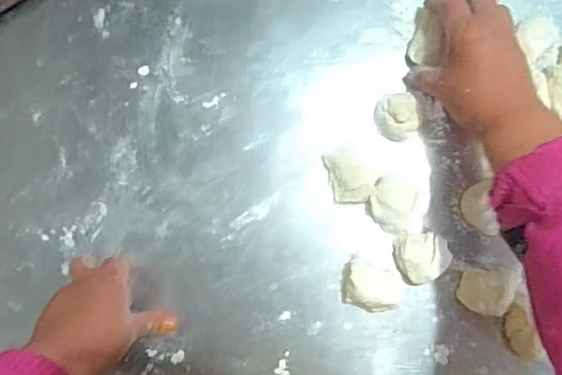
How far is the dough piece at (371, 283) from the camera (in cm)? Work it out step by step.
Endpoints: (341, 283), (401, 283)
Physical size ~ 5.8 cm
Size in the image = 401 - 341 = 60 px
Focal length ~ 520 px
Depth = focal length * physical size / size in the image = 520 * 5.8 / 60 = 50.3 cm
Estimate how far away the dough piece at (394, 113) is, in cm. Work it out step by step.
Endpoints: (397, 93), (397, 142)
Physical size ~ 4.7 cm
Size in the image = 142 - 93 = 49 px
Depth = focal length * physical size / size in the image = 520 * 4.7 / 49 = 49.9 cm
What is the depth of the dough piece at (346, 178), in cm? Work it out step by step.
Endpoints: (349, 146), (349, 205)
Physical size ~ 5.7 cm
Size in the image = 205 - 146 = 59 px
Depth = focal length * physical size / size in the image = 520 * 5.7 / 59 = 50.2 cm
